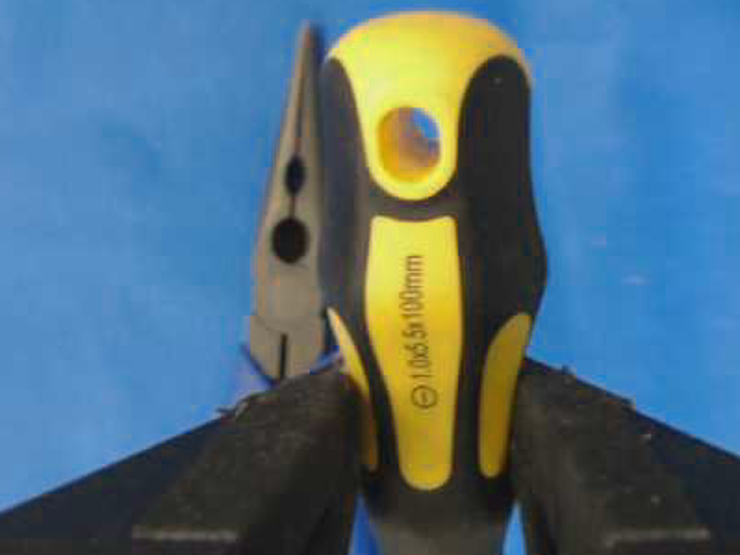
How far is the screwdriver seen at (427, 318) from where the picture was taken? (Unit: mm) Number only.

119

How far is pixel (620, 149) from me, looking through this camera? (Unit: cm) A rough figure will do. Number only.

25

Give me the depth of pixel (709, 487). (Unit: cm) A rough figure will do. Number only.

10

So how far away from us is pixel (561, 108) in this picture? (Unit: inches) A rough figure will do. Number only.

10

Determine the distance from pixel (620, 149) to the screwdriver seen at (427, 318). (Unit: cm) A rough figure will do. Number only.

15

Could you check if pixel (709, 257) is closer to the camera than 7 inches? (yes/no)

No

